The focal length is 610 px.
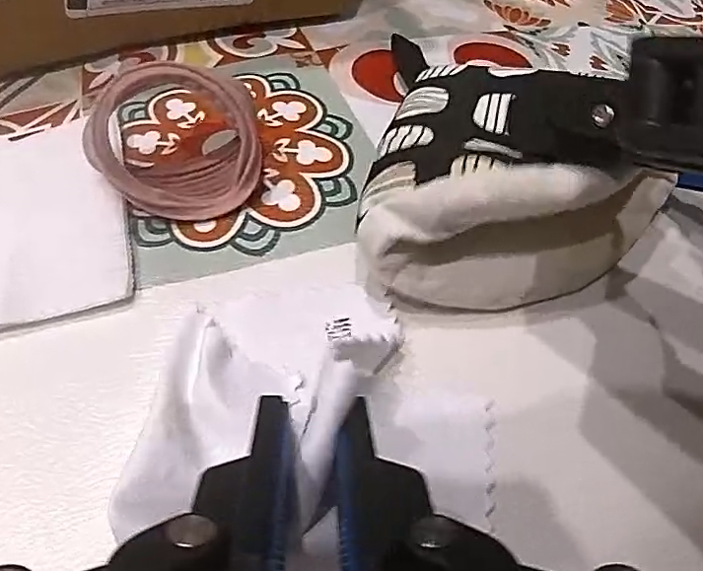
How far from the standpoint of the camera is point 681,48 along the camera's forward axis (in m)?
0.076

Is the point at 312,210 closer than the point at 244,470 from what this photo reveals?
No

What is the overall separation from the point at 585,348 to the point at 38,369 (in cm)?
13.7

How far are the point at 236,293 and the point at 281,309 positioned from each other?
0.014m

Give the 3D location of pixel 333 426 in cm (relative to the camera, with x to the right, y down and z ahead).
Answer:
(-0.3, 2.9, 12.1)

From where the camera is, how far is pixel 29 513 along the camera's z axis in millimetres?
112

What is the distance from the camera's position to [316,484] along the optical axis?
0.114 meters

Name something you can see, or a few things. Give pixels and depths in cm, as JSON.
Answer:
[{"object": "white cloth", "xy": [317, 379], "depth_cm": 13.3}, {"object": "folded white square", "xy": [3, 251], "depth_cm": 15.0}]

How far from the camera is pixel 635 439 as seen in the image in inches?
5.24

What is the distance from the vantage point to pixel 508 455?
5.10 inches

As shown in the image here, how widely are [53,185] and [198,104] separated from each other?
0.197 feet

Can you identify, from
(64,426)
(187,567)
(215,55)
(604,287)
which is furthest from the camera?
(215,55)

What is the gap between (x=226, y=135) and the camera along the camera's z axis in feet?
0.621

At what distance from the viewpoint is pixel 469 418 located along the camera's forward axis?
134 mm

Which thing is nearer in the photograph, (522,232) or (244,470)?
(244,470)

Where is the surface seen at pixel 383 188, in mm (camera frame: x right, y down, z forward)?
(8, -23, 143)

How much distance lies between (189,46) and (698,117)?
199mm

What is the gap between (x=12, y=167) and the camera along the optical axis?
0.172 meters
